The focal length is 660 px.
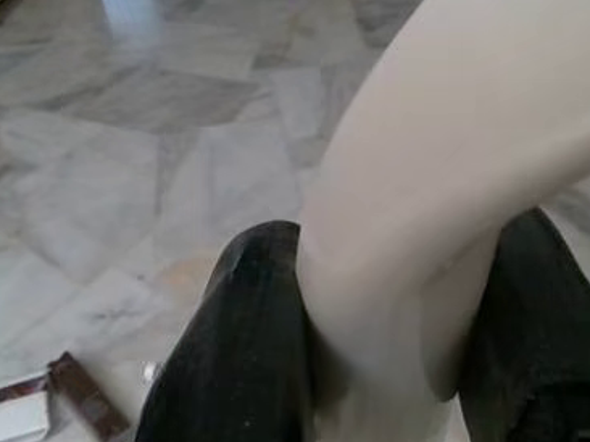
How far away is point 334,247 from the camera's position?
0.213ft

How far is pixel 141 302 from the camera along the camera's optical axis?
44.35 inches

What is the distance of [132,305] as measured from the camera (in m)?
1.12

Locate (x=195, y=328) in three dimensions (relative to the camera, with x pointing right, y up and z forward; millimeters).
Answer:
(-10, -11, 69)

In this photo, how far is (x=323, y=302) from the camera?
0.07 meters

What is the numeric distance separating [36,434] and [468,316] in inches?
38.62

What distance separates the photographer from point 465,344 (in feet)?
0.25

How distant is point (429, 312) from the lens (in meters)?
0.07

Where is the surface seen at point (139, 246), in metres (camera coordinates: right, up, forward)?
(-0.297, -0.048, 1.240)

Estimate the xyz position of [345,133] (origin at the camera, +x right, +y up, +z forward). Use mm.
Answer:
(5, 9, 66)

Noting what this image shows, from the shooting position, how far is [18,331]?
109.7 centimetres

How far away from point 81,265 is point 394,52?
1219 millimetres

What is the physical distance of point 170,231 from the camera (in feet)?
4.15

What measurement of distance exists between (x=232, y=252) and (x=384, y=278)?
1.35 inches

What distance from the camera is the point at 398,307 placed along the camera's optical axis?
0.216 ft
